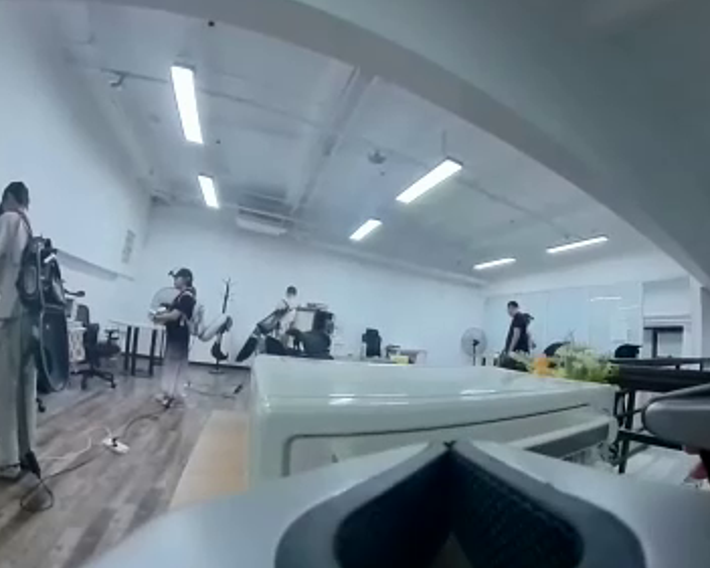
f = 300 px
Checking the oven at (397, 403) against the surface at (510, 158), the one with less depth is the oven at (397, 403).
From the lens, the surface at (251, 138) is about thirteen feet away.
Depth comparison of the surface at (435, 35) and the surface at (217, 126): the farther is the surface at (217, 126).
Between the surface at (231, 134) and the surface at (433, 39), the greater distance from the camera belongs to the surface at (231, 134).
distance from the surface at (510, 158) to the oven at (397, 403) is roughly thirteen feet
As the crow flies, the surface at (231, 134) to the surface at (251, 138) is one foot.
